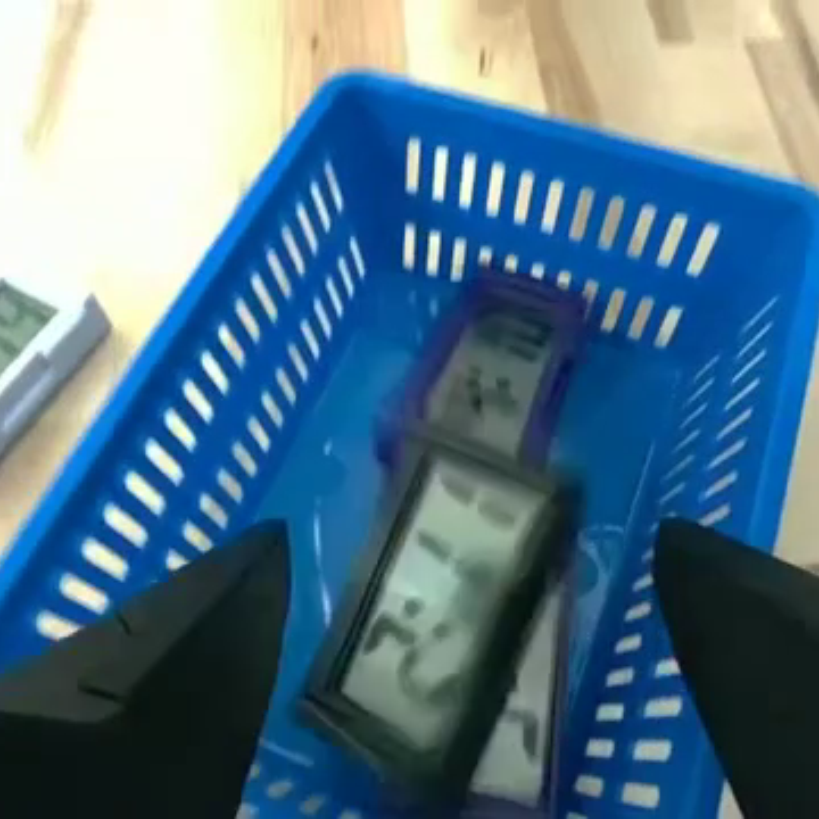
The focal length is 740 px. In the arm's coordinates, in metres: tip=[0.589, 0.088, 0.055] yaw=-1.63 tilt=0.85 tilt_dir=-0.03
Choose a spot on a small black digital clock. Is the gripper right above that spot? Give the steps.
Small black digital clock: pixel (440, 597)
Going straight down, the gripper lands at: (473, 606)
Error right in the image ≈ -0.006 m
Error up in the image ≈ 0.002 m
Image right, in the arm's axes = (cos(yaw), sin(yaw)) = (cos(-1.63), sin(-1.63)) = (-0.059, -0.998)
Image up, in the arm's axes = (-sin(yaw), cos(yaw)) = (0.998, -0.059)
Move = error right × image right + error up × image up = -0.006 × (-0.059, -0.998) + 0.002 × (0.998, -0.059) = (0.002, 0.006) m
Goal = tip + move = (0.589, 0.088) + (0.002, 0.006) = (0.591, 0.094) m
Length of the move = √(0.002² + 0.006²) = 0.006 m
Lined up (within 0.02 m)? 0.006 < 0.02, so yes
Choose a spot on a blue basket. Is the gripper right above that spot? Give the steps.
Blue basket: pixel (249, 433)
Going straight down, the gripper lands at: (473, 606)
Error right in the image ≈ -0.050 m
Error up in the image ≈ 0.043 m
Image right, in the arm's axes = (cos(yaw), sin(yaw)) = (cos(-1.63), sin(-1.63)) = (-0.059, -0.998)
Image up, in the arm's axes = (-sin(yaw), cos(yaw)) = (0.998, -0.059)
Move = error right × image right + error up × image up = -0.050 × (-0.059, -0.998) + 0.043 × (0.998, -0.059) = (0.046, 0.047) m
Goal = tip + move = (0.589, 0.088) + (0.046, 0.047) = (0.635, 0.135) m
Length of the move = √(0.046² + 0.047²) = 0.066 m
Lined up (within 0.02 m)? 0.066 ≥ 0.02, so no
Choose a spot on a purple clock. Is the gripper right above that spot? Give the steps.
Purple clock: pixel (494, 376)
Going straight down, the gripper lands at: (473, 606)
Error right in the image ≈ 0.008 m
Error up in the image ≈ 0.059 m
Image right, in the arm's axes = (cos(yaw), sin(yaw)) = (cos(-1.63), sin(-1.63)) = (-0.059, -0.998)
Image up, in the arm's axes = (-sin(yaw), cos(yaw)) = (0.998, -0.059)
Move = error right × image right + error up × image up = 0.008 × (-0.059, -0.998) + 0.059 × (0.998, -0.059) = (0.058, -0.011) m
Goal = tip + move = (0.589, 0.088) + (0.058, -0.011) = (0.647, 0.077) m
Length of the move = √(0.058² + (-0.011)²) = 0.059 m
Lined up (within 0.02 m)? 0.059 ≥ 0.02, so no
